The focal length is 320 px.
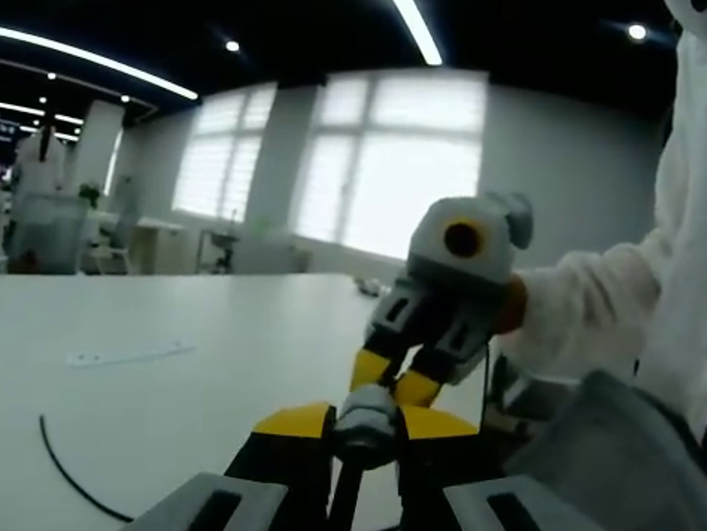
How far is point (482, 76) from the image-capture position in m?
2.236

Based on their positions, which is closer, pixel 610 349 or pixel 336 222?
pixel 610 349

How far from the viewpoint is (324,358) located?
73.2 centimetres

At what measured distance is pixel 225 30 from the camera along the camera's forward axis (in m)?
2.371

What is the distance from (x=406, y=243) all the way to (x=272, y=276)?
1.272 metres

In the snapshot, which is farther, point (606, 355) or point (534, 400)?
point (534, 400)

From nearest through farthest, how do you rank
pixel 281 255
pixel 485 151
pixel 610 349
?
pixel 610 349 < pixel 281 255 < pixel 485 151

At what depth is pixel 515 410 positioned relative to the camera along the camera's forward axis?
114.3 cm

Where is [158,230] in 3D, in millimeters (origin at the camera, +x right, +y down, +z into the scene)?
(-2052, -368, 2873)

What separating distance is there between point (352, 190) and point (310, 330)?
2.045 m

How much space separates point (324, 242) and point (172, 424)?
259.5cm

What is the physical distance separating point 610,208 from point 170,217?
5040 millimetres

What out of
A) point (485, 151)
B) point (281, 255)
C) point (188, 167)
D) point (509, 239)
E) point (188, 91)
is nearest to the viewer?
point (509, 239)

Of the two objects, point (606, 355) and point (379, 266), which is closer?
point (606, 355)

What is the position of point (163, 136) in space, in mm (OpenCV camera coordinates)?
(-3095, -2083, 4157)

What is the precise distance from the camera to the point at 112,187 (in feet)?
15.363

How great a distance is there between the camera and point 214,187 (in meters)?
3.561

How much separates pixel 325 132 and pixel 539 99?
2003 millimetres

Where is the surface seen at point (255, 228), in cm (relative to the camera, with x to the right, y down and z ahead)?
(-104.2, -38.9, 325.3)

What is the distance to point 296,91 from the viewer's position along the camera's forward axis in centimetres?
306.5

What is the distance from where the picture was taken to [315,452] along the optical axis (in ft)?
0.249

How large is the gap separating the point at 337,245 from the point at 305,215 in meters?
0.470

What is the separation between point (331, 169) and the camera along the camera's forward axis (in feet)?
9.437
